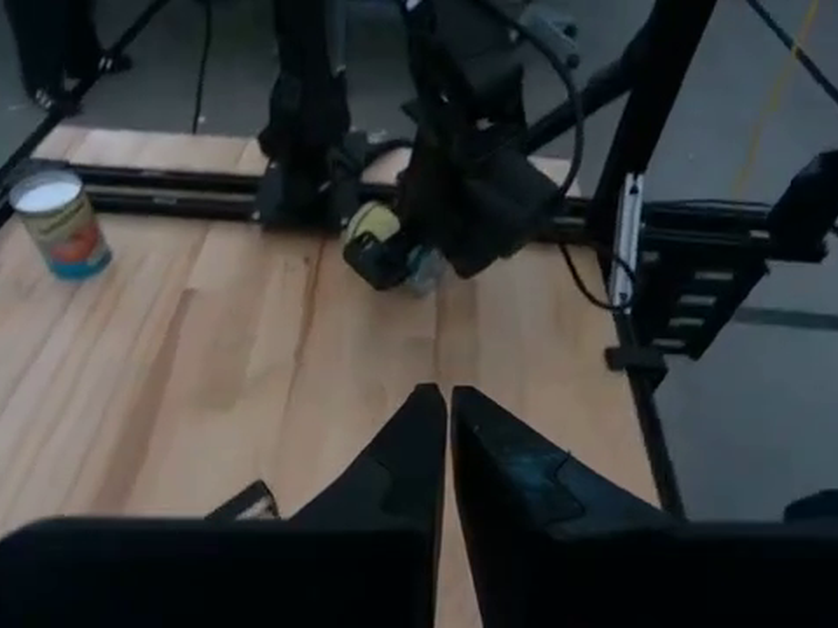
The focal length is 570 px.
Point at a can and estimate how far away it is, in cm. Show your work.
Pixel: (48, 199)
Opposite edges: (35, 241), (92, 207)
Apparent span = sqrt((92 - 35)^2 + (241 - 207)^2) = 66 px
Physical span ≈ 6.6 cm
Depth = focal length * physical span / apparent span = 570 * 6.6 / 66 = 57.0 cm
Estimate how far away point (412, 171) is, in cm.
50.2
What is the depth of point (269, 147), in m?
0.64
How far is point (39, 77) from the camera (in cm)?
256.4
